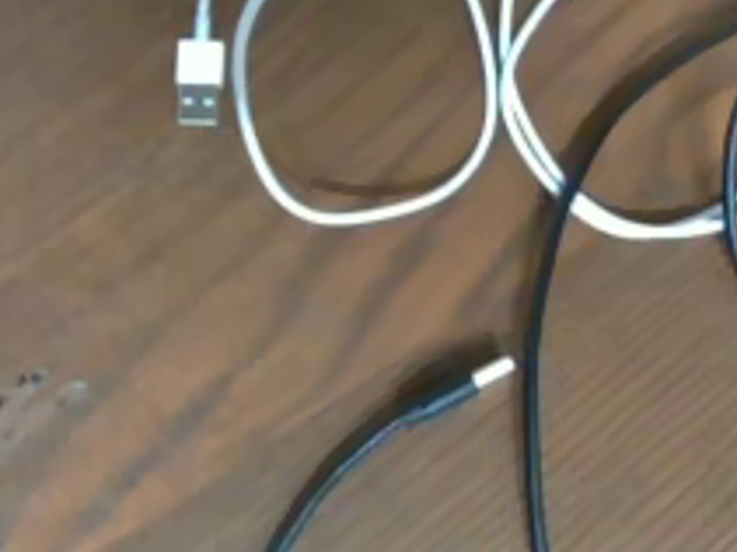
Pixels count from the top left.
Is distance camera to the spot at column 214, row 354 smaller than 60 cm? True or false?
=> true
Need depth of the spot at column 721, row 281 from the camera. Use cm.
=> ~34.5 cm
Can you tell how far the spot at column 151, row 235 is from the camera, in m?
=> ~0.346 m
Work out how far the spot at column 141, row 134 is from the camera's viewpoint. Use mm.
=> ~353 mm
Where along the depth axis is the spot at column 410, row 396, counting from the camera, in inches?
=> ~13.2 in
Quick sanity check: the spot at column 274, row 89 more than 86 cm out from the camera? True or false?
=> false
